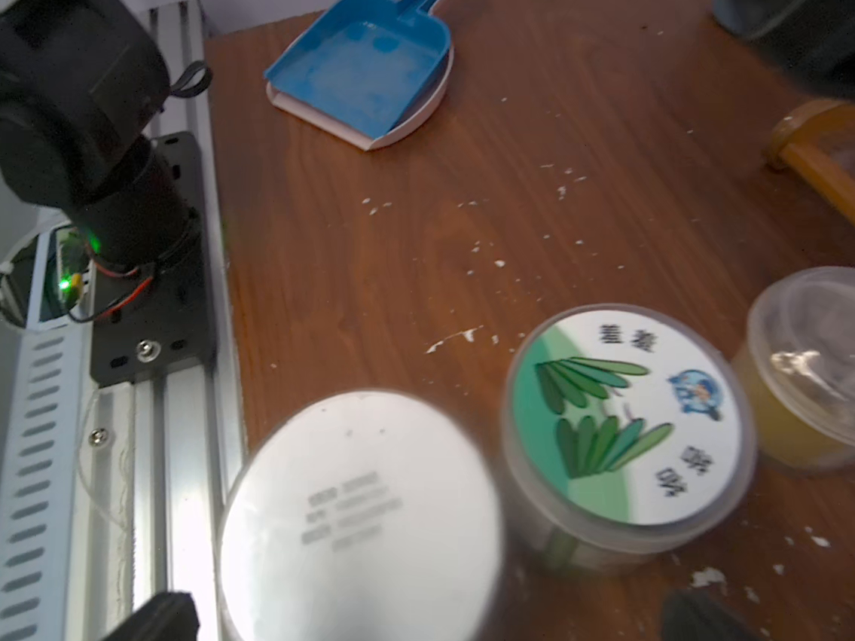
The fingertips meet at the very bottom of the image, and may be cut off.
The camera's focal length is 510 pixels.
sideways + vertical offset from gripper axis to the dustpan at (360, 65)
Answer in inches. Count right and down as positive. [-1.8, -3.4]
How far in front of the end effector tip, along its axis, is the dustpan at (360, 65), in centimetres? 42.1
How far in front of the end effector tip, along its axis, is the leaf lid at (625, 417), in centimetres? 8.6
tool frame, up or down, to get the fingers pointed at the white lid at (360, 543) down
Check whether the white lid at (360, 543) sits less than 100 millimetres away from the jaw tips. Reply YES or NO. YES
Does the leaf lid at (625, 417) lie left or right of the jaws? right
